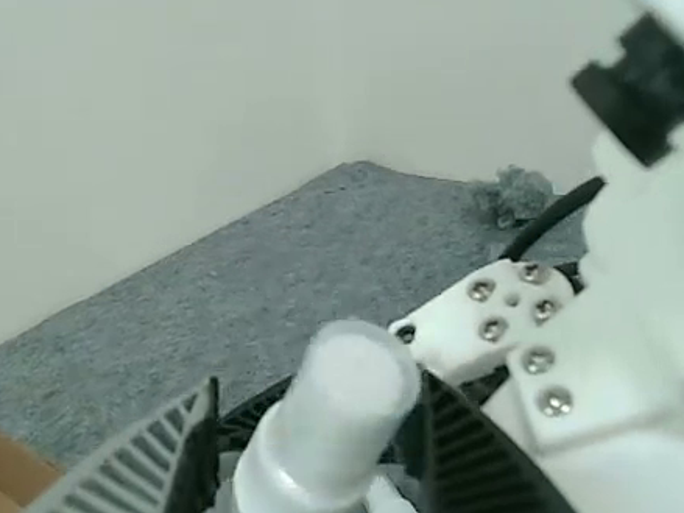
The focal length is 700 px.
1. From where this photo was taken, how far away is pixel <299, 223>? Round it. Say it as you would aloud.
Twenty-six inches
2. Is pixel <289, 102> more in the foreground than pixel <35, 198>?
No
3. How far from the camera would you say pixel <75, 440> is? Round it. Say it as you would aloud.
Sixteen inches
4. Camera distance of pixel <533, 100>? Round it. Say it as you would aloud.
Twenty-seven inches
5. I want to know how far pixel <289, 102> is from pixel <482, 248>. Round it. Say it as you would aloud.
Thirteen inches
